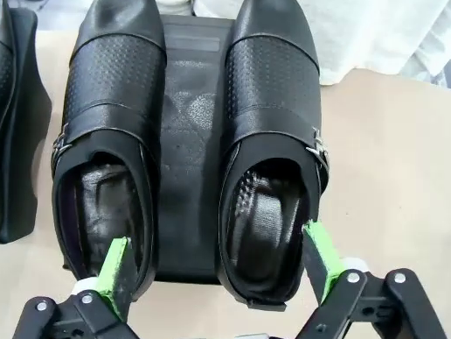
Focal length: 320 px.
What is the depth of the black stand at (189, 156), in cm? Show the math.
True span ~ 24.5 cm
Endpoints: (183, 281), (197, 18)
Span in pixels = sqrt((197 - 183)**2 + (281 - 18)**2) = 263 px
Depth = focal length * true span / span in pixels = 320 * 24.5 / 263 = 29.8 cm
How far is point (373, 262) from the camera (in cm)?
34.6
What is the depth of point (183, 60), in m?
0.280
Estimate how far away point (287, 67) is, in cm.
22.0
